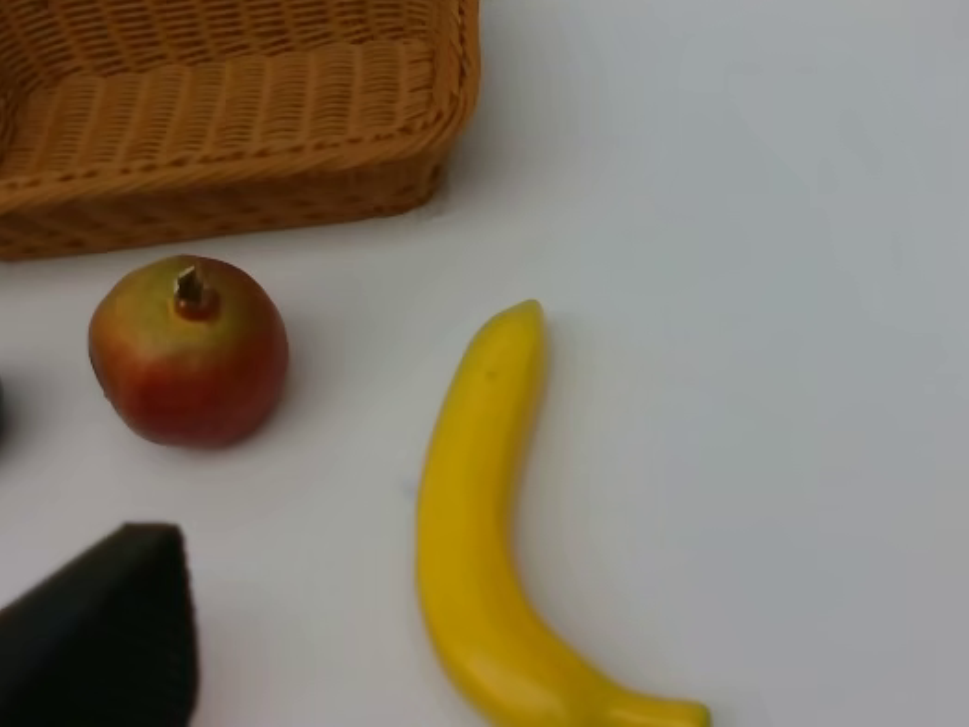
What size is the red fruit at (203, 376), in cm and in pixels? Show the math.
True size ≈ 7.6 cm
Endpoints: (148, 266), (236, 443)
Size in the image = √((236 - 148)² + (443 - 266)²) = 198 px
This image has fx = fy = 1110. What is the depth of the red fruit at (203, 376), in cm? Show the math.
Distance from the camera = focal length × true size / size in the image = 1110 × 7.6 / 198 = 42.6 cm
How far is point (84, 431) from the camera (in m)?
0.472
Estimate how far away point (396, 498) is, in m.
0.432
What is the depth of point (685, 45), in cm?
60.5
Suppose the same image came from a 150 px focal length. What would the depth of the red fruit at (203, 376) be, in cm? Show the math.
Distance from the camera = focal length × true size / size in the image = 150 × 7.6 / 198 = 5.8 cm
